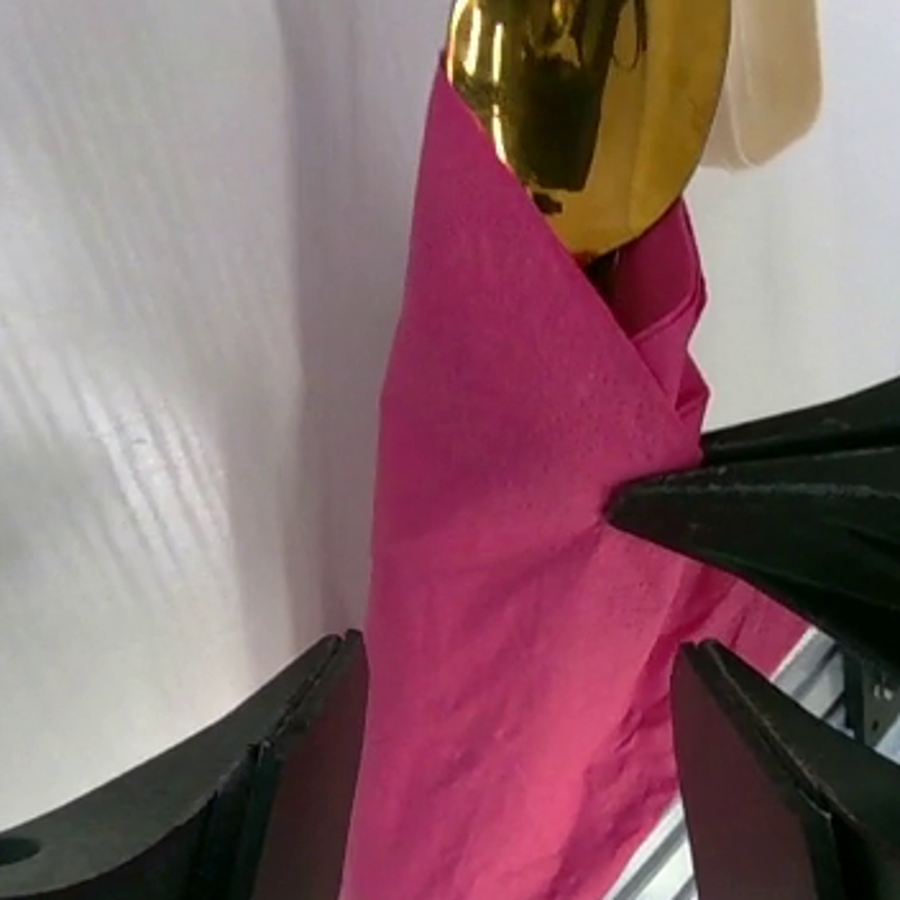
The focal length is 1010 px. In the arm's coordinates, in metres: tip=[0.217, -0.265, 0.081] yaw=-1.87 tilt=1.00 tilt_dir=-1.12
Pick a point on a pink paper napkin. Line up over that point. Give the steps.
Pink paper napkin: pixel (527, 627)
Going straight down, the gripper lands at: (243, 568)
Error right in the image ≈ 0.032 m
Error up in the image ≈ -0.010 m
Image right, in the arm's axes = (cos(yaw), sin(yaw)) = (cos(-1.87), sin(-1.87)) = (-0.295, -0.956)
Image up, in the arm's axes = (-sin(yaw), cos(yaw)) = (0.956, -0.295)
Move = error right * image right + error up * image up = 0.032 * (-0.295, -0.956) + (-0.010) * (0.956, -0.295) = (-0.019, -0.028) m
Target = tip + move = (0.217, -0.265) + (-0.019, -0.028) = (0.198, -0.293) m
Length of the move = sqrt((-0.019)^2 + (-0.028)^2) = 0.034 m
Lined up already (within 0.02 m)? 0.034 >= 0.02, so no
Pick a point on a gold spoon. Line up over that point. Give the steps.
Gold spoon: pixel (591, 21)
Going straight down, the gripper lands at: (243, 568)
Error right in the image ≈ 0.011 m
Error up in the image ≈ 0.088 m
Image right, in the arm's axes = (cos(yaw), sin(yaw)) = (cos(-1.87), sin(-1.87)) = (-0.295, -0.956)
Image up, in the arm's axes = (-sin(yaw), cos(yaw)) = (0.956, -0.295)
Move = error right * image right + error up * image up = 0.011 * (-0.295, -0.956) + 0.088 * (0.956, -0.295) = (0.081, -0.036) m
Target = tip + move = (0.217, -0.265) + (0.081, -0.036) = (0.298, -0.301) m
Length of the move = sqrt(0.081^2 + (-0.036)^2) = 0.089 m
Lined up already (within 0.02 m)? 0.089 >= 0.02, so no
